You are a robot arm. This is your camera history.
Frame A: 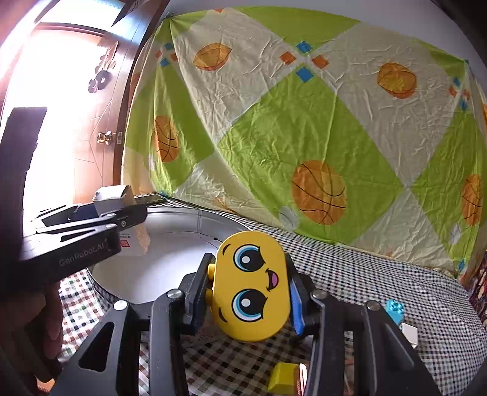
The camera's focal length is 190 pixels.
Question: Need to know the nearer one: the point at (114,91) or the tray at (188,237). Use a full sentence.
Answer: Of the point at (114,91) and the tray at (188,237), the shallower in depth is the tray at (188,237).

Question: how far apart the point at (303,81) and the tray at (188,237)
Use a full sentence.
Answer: The Euclidean distance from the point at (303,81) to the tray at (188,237) measures 47.6 centimeters.

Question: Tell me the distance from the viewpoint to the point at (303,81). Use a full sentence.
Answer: Judging by eye, the point at (303,81) is 38.8 centimeters from the camera.

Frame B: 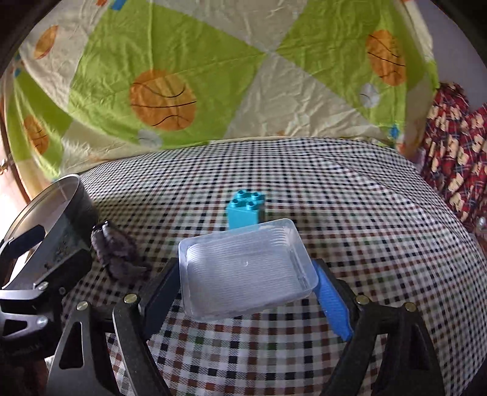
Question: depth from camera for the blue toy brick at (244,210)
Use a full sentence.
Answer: The blue toy brick at (244,210) appears at a camera distance of 17.7 centimeters.

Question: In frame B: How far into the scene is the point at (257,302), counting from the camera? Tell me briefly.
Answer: The point at (257,302) sits 9.2 centimeters from the camera.

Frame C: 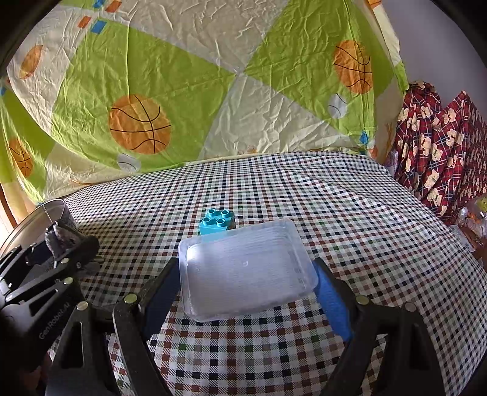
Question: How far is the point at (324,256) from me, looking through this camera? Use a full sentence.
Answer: The distance from the camera to the point at (324,256) is 19.6 centimeters.

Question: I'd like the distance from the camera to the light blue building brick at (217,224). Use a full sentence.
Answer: The depth at the light blue building brick at (217,224) is 19.3 centimeters.

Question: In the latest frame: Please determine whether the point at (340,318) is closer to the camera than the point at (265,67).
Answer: yes

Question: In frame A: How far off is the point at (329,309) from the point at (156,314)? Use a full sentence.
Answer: In the real scene, the point at (156,314) and the point at (329,309) are separated by 6.7 centimeters, point to point.

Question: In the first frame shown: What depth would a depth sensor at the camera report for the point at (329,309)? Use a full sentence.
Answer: The point at (329,309) has a depth from the camera of 6.0 centimeters.

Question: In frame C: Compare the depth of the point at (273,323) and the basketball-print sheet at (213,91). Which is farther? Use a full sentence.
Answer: Of the point at (273,323) and the basketball-print sheet at (213,91), the one farther from the camera is the basketball-print sheet at (213,91).

